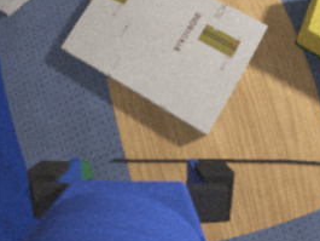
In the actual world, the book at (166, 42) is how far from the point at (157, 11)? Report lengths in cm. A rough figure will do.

4

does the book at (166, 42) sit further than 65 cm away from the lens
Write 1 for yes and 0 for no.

0

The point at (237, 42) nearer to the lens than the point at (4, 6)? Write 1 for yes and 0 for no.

1

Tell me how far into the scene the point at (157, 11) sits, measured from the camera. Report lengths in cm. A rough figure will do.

27

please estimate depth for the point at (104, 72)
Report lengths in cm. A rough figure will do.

28

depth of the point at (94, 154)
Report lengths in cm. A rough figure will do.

29

